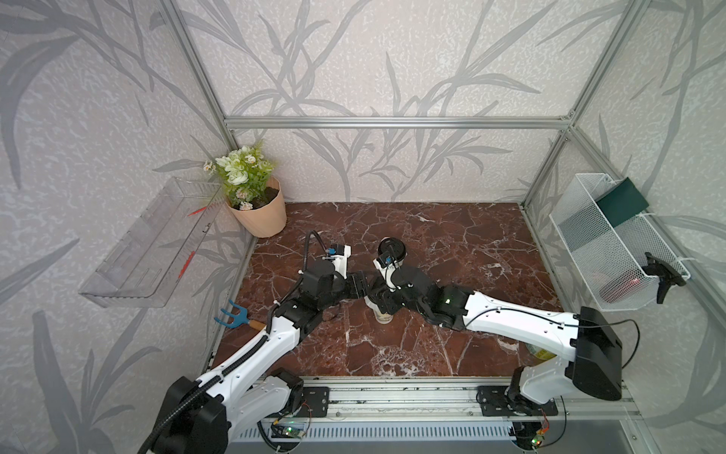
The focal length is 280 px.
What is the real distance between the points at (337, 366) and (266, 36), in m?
0.961
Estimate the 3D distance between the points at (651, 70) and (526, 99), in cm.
30.1
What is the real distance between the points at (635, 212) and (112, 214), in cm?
121.1
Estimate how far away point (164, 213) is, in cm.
72.9
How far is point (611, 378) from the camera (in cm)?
43.6
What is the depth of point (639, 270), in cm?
59.8
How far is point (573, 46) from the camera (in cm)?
80.5
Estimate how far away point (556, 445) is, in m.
0.690
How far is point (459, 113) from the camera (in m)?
0.959
